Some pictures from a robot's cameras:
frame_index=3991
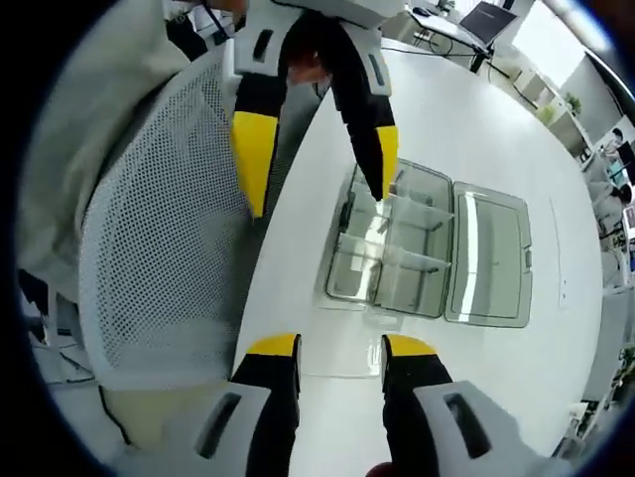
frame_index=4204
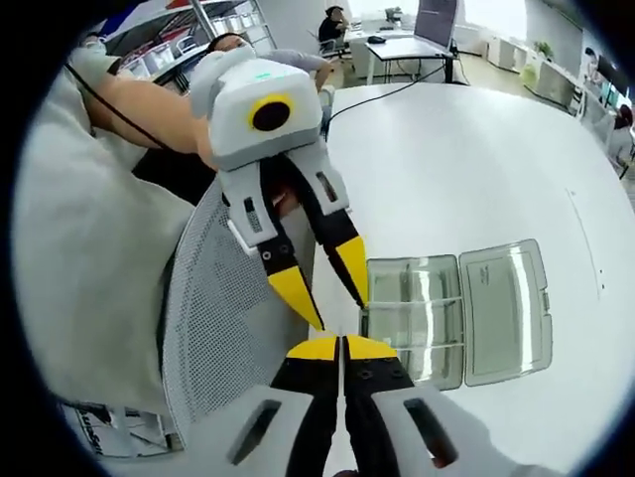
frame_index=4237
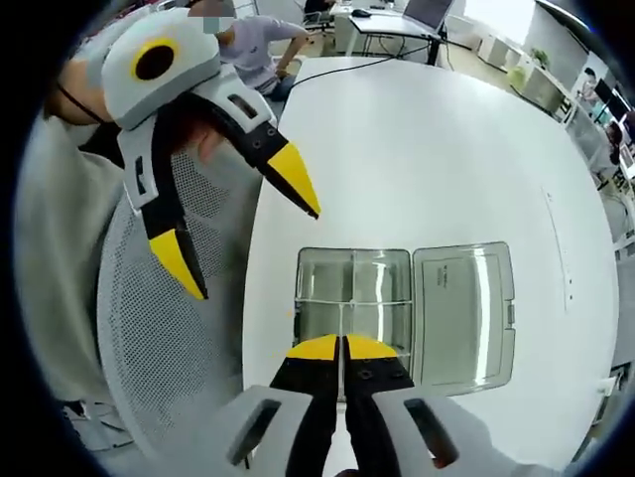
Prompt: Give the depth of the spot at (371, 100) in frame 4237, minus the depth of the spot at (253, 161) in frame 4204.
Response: 23.0 cm.

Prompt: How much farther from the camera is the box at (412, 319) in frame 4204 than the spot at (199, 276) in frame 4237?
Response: 13.2 cm.

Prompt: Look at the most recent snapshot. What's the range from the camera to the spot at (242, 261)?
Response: 28.1 cm.

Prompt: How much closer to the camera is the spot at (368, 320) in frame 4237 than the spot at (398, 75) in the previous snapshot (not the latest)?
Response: 146.2 cm.

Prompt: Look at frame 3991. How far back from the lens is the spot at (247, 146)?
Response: 7.6 cm.

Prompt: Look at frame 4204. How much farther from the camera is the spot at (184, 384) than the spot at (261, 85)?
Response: 6.6 cm.

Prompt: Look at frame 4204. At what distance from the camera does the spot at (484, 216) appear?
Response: 27.9 cm.

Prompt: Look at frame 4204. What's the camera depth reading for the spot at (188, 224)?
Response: 21.7 cm.

